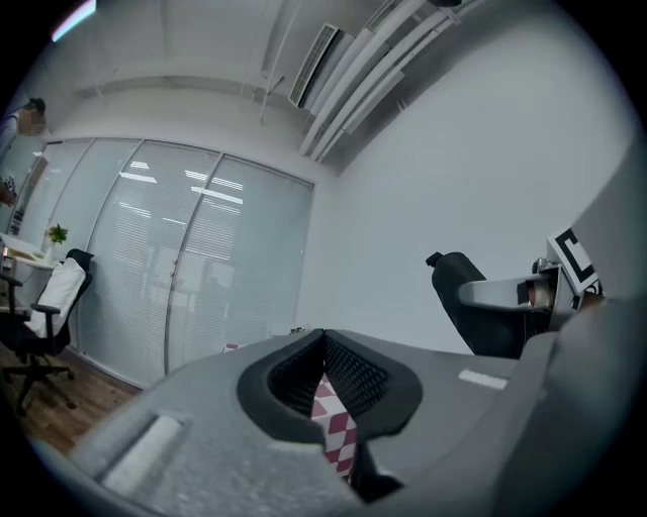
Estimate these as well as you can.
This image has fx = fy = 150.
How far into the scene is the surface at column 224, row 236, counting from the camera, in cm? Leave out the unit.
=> 117.9
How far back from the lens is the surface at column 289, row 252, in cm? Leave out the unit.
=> 143.3
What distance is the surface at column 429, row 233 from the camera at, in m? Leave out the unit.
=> 0.692
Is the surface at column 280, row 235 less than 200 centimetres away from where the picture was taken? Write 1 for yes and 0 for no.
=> 1
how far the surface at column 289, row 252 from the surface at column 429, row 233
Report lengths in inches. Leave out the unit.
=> 45.1
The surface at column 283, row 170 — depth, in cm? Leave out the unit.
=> 152.0
